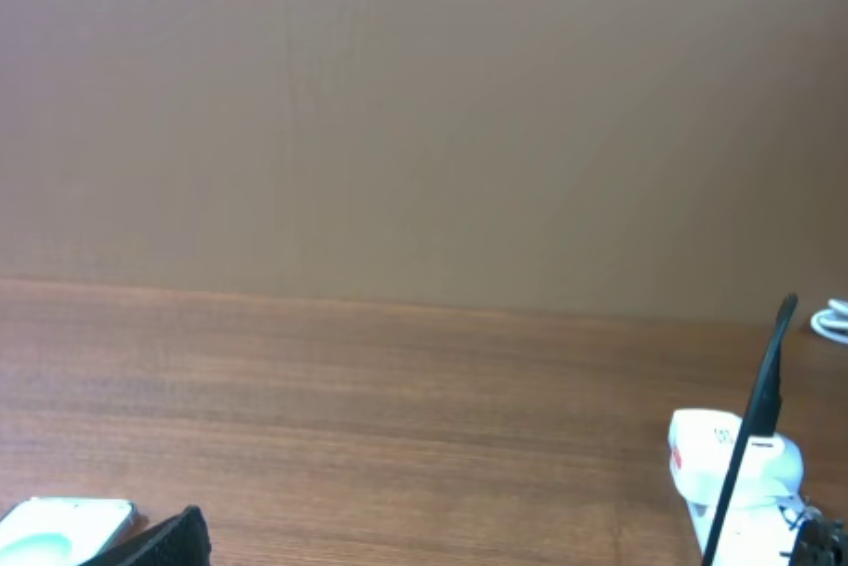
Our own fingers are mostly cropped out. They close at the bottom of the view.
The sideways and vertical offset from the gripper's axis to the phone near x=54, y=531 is 9.5 inches left and 6.4 inches down.
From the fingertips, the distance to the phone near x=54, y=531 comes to 13.4 inches.
